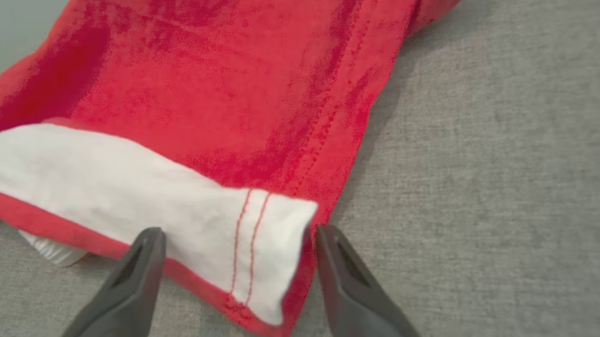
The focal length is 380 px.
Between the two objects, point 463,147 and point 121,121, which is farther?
point 121,121

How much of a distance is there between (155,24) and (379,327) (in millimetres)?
138

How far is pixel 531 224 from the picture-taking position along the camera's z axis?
11.1 cm

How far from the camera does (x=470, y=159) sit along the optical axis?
126 mm

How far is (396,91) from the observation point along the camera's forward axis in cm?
15.0

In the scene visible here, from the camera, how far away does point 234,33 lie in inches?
5.78

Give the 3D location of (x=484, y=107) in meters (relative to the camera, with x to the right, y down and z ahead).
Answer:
(0.058, -0.019, 0.136)

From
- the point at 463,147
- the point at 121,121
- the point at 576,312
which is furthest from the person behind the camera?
the point at 121,121

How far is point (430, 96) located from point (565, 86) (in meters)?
0.038

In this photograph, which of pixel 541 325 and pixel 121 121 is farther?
pixel 121 121

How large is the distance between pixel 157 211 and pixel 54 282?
75 mm

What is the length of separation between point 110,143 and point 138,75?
5.0 cm

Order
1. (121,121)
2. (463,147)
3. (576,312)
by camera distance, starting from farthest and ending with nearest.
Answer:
(121,121)
(463,147)
(576,312)

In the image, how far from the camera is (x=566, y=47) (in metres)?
0.142

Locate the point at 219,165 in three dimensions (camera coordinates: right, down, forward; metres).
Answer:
(-0.028, -0.001, 0.132)

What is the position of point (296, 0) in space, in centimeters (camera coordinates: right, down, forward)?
(-0.2, -5.9, 14.2)

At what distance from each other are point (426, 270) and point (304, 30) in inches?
3.49

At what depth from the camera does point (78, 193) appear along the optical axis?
0.112 metres

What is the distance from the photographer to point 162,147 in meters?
0.146

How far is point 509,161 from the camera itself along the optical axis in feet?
0.402

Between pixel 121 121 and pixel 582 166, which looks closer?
pixel 582 166

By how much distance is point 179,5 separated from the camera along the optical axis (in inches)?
5.74
